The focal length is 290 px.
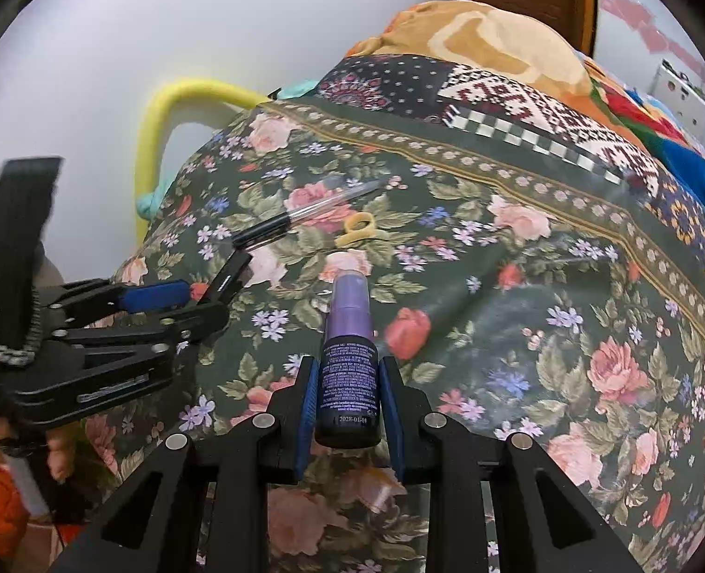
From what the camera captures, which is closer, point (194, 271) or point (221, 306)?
point (221, 306)

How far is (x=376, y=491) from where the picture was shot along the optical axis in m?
0.13

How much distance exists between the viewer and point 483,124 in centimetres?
23.1

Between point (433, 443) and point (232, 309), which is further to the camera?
point (232, 309)

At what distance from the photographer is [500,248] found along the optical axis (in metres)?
0.17

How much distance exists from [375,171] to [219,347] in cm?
19.2

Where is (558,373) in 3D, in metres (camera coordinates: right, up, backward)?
(0.128, -0.052, -0.138)

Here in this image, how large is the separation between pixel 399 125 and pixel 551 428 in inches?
11.83

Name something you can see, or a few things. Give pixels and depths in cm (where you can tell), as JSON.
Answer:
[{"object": "purple spray bottle", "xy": [348, 351], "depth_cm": 11.0}, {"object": "pen", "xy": [306, 216], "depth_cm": 22.2}, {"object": "orange pillow", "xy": [469, 35]}, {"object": "ring", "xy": [358, 228]}]

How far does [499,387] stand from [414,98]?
294 millimetres

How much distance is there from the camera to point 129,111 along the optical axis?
1.598 feet

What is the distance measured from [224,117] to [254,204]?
796mm

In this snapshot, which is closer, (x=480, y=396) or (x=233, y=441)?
(x=233, y=441)

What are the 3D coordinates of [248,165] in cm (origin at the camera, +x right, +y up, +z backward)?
(-10.8, 12.8, -27.0)

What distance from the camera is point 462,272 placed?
0.16 metres

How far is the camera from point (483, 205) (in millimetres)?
201

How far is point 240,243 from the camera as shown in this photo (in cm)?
20.5

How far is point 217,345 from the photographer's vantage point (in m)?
0.17
